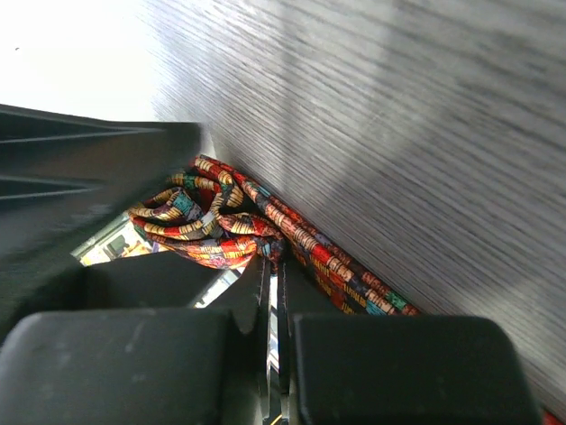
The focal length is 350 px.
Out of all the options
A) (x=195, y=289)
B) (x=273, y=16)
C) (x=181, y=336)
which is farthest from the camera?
(x=195, y=289)

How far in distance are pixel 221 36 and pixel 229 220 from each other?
0.202 feet

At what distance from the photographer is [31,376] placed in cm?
3.0

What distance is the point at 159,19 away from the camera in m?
0.104

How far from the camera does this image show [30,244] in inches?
3.40

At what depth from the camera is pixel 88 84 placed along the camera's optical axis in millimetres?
280

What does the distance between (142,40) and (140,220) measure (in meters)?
0.065

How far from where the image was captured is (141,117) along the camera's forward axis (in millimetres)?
211

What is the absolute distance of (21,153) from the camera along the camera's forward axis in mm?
105

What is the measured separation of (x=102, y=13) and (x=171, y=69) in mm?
48

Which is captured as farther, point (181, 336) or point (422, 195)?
point (422, 195)

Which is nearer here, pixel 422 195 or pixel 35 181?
pixel 422 195

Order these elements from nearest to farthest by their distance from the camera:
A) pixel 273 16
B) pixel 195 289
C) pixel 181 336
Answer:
pixel 181 336
pixel 273 16
pixel 195 289

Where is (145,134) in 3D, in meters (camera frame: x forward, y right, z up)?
(0.111, -0.043, 0.024)

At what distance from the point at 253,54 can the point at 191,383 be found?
6.9cm

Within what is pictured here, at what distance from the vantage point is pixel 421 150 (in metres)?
0.060

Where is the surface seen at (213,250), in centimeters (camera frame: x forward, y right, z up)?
(13.2, -2.6, -1.4)

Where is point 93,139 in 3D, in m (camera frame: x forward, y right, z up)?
(0.109, -0.059, 0.023)

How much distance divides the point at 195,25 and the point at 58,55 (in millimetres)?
288

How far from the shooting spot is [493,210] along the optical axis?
5.7 cm

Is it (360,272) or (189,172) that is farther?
(189,172)

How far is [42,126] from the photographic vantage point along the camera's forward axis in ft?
0.354

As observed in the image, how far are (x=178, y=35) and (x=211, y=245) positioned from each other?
0.070 metres
